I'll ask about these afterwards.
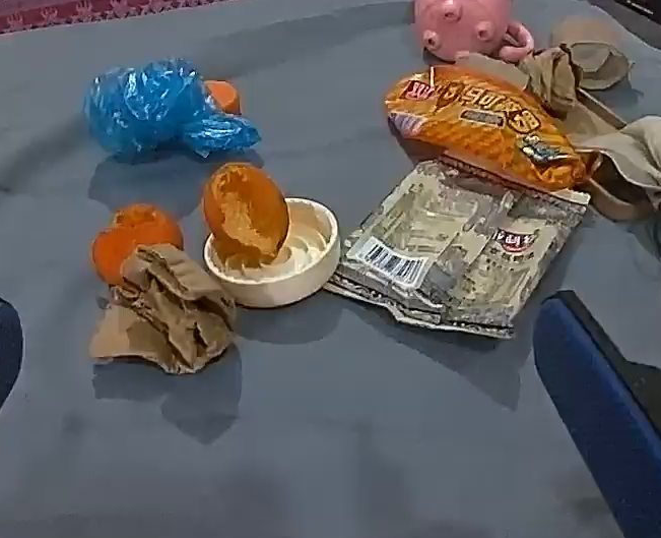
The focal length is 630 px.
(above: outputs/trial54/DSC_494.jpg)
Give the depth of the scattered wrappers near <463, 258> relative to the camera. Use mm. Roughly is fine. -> 288 millimetres.
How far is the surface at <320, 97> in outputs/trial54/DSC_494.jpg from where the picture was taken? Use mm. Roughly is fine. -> 414 millimetres.
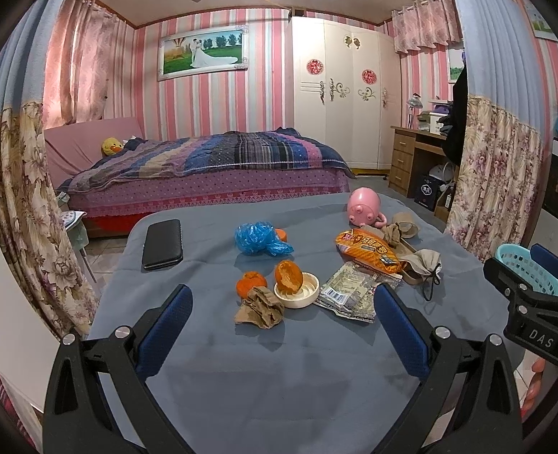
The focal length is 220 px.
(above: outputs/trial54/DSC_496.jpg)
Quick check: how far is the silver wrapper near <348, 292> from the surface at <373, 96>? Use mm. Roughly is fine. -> 3022 millimetres.
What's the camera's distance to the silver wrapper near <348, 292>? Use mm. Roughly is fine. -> 294 millimetres.
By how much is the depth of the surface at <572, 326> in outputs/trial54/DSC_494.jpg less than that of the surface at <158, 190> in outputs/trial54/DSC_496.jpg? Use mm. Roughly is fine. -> 1128 millimetres.
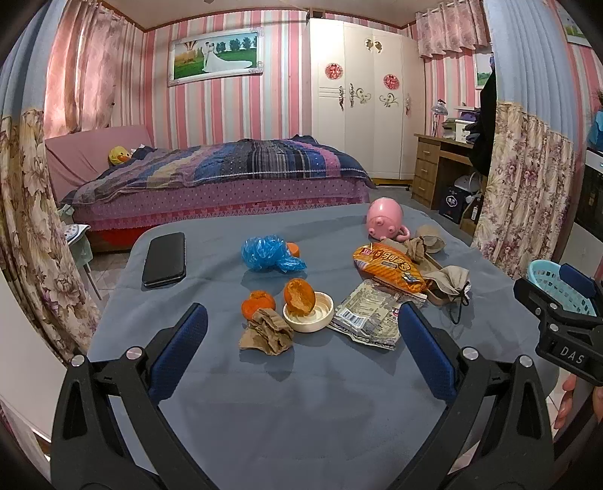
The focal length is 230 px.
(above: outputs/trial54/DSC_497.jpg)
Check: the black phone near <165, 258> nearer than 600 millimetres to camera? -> Yes.
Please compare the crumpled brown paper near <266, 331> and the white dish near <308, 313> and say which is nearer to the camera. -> The crumpled brown paper.
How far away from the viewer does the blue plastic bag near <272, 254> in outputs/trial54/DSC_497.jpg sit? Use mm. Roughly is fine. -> 346 millimetres.
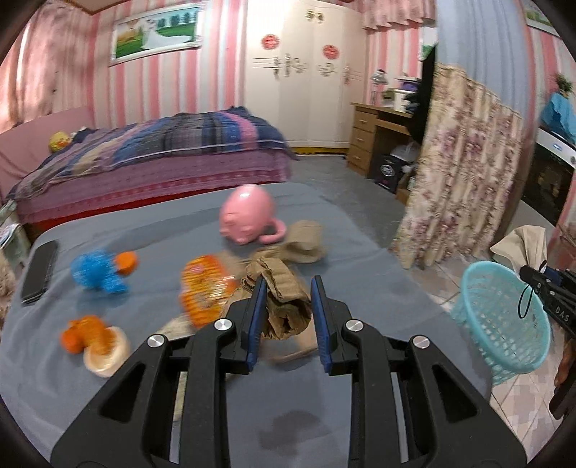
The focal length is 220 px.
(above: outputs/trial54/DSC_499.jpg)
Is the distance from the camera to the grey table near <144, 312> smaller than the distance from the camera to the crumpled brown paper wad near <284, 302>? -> No.
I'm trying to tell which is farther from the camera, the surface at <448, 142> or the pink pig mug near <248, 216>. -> The surface at <448, 142>.
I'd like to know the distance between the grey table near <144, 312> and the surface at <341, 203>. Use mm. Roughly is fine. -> 1539 millimetres.
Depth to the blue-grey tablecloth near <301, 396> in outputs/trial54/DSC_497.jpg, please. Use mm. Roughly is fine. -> 187 millimetres.
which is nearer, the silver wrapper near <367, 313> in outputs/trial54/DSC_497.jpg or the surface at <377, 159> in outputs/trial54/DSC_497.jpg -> The silver wrapper near <367, 313> in outputs/trial54/DSC_497.jpg.
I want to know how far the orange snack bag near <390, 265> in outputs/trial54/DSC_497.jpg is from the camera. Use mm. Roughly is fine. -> 319 millimetres.
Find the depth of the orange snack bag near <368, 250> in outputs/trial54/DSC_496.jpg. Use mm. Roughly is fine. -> 334 millimetres.
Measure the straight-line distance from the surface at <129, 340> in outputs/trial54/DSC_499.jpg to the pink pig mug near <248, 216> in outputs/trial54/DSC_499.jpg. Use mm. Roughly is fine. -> 236 millimetres.
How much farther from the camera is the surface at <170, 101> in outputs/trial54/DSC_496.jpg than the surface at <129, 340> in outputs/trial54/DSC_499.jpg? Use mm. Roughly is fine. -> 2407 millimetres.
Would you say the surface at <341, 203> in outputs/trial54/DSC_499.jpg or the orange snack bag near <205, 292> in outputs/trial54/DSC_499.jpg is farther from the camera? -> The surface at <341, 203> in outputs/trial54/DSC_499.jpg.
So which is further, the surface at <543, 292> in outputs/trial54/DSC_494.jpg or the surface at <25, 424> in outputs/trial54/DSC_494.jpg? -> The surface at <543, 292> in outputs/trial54/DSC_494.jpg.
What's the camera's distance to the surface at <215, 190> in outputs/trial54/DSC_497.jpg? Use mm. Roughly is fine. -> 1226 millimetres.
